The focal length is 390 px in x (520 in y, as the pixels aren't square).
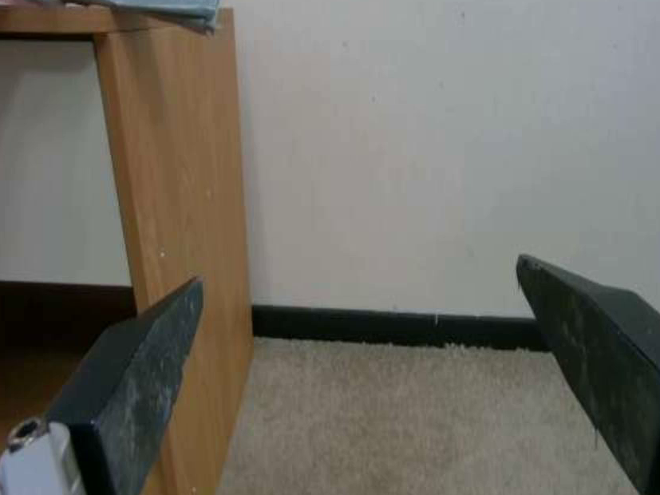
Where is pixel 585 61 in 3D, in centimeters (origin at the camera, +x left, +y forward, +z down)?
(-38.7, 58.4, -21.1)

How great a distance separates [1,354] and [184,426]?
0.39 meters

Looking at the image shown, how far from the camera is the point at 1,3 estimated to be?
0.25 meters

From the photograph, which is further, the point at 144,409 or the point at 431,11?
the point at 431,11

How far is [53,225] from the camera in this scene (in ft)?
1.04

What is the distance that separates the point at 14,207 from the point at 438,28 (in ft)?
1.77

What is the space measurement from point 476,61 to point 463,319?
350 millimetres

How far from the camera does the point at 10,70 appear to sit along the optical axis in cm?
27.4

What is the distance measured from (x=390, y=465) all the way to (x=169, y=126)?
1.491 feet

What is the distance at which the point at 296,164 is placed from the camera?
25.72 inches

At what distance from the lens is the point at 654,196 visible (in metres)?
0.65

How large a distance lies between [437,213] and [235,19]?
400mm

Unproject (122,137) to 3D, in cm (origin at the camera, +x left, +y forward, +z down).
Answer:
(15.4, 29.0, -6.1)

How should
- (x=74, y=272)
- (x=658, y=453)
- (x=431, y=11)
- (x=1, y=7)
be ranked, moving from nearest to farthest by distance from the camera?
(x=658, y=453), (x=1, y=7), (x=74, y=272), (x=431, y=11)

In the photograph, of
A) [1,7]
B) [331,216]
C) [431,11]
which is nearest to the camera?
[1,7]

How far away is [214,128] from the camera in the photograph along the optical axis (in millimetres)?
485

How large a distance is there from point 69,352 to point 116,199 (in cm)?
40.9

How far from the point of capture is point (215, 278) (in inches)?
19.73

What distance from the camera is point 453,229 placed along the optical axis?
0.68 m

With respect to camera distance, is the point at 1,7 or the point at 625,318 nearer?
the point at 625,318

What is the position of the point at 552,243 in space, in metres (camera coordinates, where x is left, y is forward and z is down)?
(-0.391, 0.683, -0.005)

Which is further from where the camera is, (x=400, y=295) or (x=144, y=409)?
(x=400, y=295)

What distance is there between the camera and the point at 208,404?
48.5cm
